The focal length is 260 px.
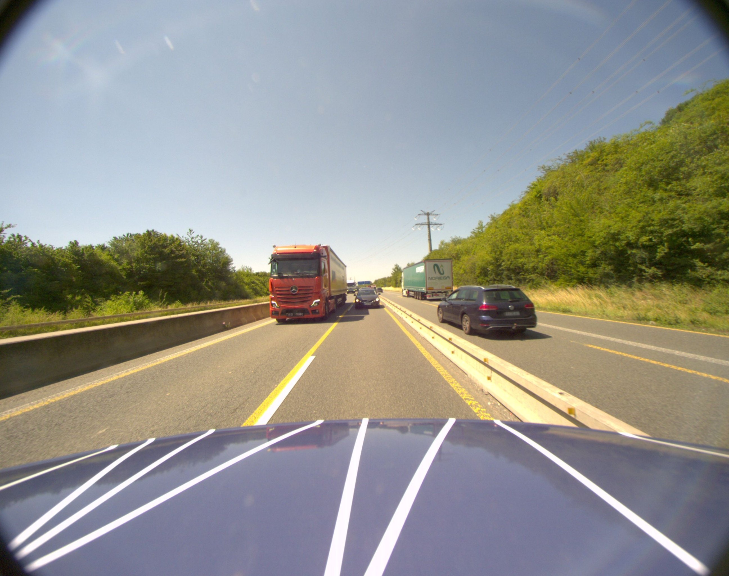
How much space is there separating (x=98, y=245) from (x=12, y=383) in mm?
42280

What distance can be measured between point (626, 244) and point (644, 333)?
6.56 metres

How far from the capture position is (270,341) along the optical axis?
28.1ft

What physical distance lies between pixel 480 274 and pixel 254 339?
26587mm

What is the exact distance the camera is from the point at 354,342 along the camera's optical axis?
25.9 ft

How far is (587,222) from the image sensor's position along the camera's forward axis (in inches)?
573

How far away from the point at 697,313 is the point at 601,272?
5.44 meters

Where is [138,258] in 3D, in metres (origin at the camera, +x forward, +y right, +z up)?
(36.82, -32.71, 4.71)

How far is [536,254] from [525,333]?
1750 cm

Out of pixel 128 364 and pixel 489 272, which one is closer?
pixel 128 364

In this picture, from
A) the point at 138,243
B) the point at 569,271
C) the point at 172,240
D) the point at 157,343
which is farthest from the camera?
the point at 172,240

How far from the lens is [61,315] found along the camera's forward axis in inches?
832

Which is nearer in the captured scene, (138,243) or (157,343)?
(157,343)

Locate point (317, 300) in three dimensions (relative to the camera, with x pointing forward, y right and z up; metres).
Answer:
(11.66, -2.21, -0.43)

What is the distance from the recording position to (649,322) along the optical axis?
8704 mm

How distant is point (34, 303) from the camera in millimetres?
22877

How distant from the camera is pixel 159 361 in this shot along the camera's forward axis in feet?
21.6

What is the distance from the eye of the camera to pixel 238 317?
12.3 metres

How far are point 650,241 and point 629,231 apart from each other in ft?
2.73

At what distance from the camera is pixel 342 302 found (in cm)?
2167

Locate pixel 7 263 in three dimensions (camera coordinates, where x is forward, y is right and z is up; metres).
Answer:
(22.31, -31.27, 2.40)

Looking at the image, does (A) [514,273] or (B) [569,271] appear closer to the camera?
(B) [569,271]

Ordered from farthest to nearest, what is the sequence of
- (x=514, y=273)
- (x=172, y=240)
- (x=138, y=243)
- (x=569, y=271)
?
(x=172, y=240), (x=138, y=243), (x=514, y=273), (x=569, y=271)
